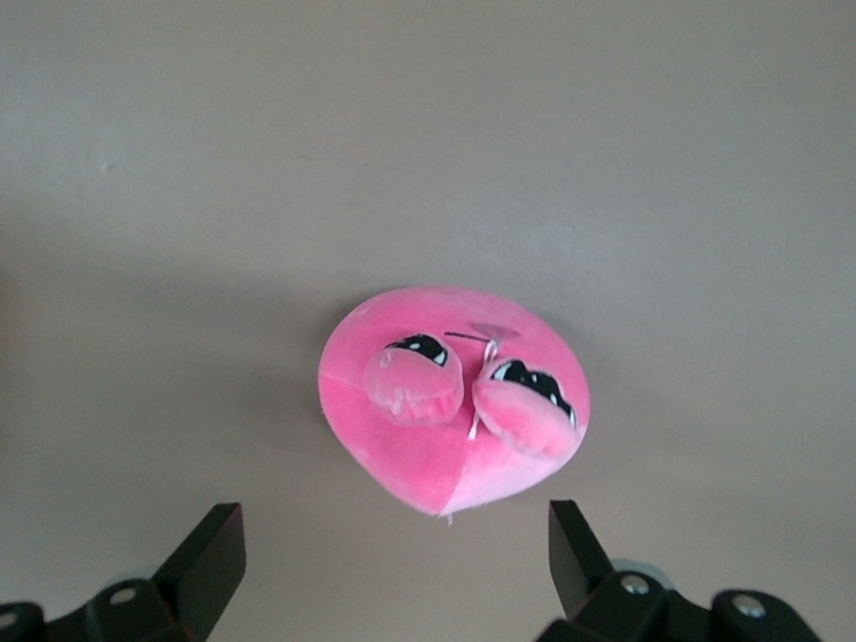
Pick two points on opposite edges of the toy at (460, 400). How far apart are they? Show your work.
Physical span ≈ 15.9 cm
Edge pixels: (363, 303), (540, 480)
Span in pixels = √((540 - 363)² + (480 - 303)²) = 250 px
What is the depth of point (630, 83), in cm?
40.2
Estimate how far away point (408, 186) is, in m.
0.42
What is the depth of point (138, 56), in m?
0.42
